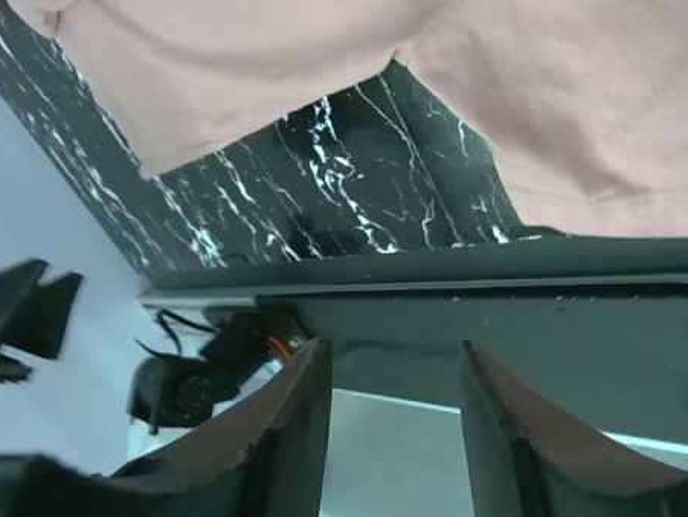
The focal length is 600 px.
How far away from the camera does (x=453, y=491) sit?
0.627 metres

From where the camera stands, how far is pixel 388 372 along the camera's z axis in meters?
0.560

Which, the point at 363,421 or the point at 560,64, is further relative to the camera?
the point at 363,421

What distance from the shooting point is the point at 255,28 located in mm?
392

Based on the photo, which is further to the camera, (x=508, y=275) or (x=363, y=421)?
(x=363, y=421)

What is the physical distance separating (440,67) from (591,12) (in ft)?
0.255

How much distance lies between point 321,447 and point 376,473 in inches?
25.85

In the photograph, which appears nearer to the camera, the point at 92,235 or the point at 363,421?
the point at 363,421

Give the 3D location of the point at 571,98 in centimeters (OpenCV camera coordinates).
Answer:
(10.7, -7.5, 27.3)

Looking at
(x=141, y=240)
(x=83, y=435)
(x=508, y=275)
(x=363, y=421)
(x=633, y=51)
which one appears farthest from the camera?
(x=83, y=435)

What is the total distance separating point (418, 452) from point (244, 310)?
0.808ft

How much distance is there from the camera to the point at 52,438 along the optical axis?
846 millimetres

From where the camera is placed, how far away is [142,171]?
618 millimetres

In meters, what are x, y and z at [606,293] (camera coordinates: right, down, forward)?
(0.155, 0.021, 0.340)

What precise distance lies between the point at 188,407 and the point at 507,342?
13.26 inches

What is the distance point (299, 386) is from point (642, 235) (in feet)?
0.790

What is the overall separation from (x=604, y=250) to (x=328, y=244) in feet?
0.775

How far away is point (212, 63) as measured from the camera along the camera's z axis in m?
0.443

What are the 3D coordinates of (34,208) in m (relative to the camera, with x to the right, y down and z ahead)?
(-0.409, -0.066, 0.831)

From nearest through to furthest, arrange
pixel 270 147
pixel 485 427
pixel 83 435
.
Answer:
pixel 485 427, pixel 270 147, pixel 83 435

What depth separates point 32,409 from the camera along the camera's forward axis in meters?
0.833

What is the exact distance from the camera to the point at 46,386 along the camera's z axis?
0.844 meters

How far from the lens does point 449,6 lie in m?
0.285
